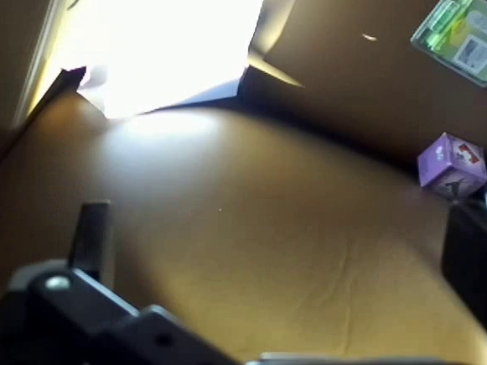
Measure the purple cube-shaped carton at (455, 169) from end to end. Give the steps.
Physical size ≈ 9.3 cm
Endpoints: (420, 155), (486, 181)
Size in the image = √((486 - 420)² + (181 - 155)²) = 71 px
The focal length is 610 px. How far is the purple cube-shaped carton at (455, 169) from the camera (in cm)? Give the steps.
Distance from the camera = focal length × physical size / size in the image = 610 × 9.3 / 71 = 79.9 cm
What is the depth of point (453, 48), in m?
0.788
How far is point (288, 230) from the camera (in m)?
0.685
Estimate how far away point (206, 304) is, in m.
0.582
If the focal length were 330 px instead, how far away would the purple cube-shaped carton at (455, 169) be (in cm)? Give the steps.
Distance from the camera = focal length × physical size / size in the image = 330 × 9.3 / 71 = 43.2 cm
